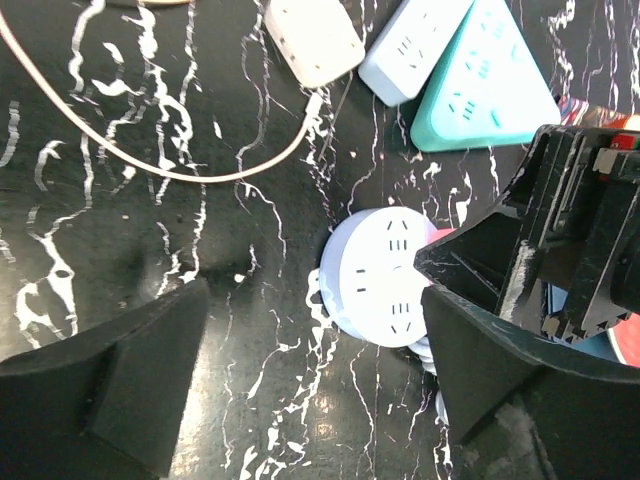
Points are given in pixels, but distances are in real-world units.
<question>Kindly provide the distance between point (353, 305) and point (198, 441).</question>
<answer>128 mm</answer>
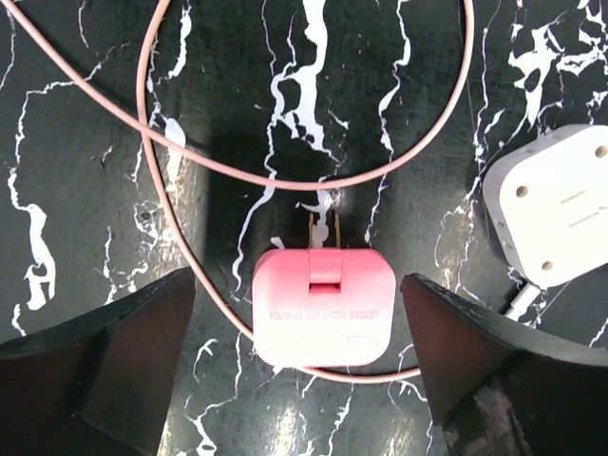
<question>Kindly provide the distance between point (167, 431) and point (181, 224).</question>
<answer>121 mm</answer>
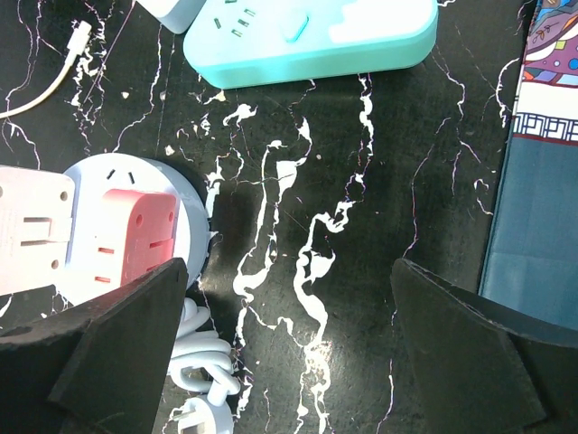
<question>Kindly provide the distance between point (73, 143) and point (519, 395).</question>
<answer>277 mm</answer>
